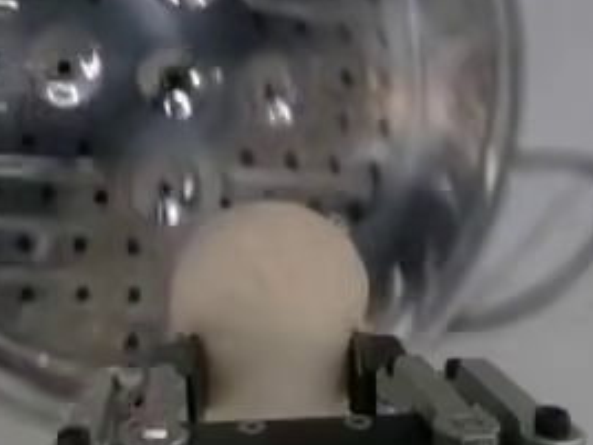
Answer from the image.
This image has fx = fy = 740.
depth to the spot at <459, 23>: 34 centimeters
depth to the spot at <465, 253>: 31 centimeters
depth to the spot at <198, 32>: 34 centimeters
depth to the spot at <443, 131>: 35 centimeters
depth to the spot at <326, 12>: 35 centimeters
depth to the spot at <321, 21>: 35 centimeters
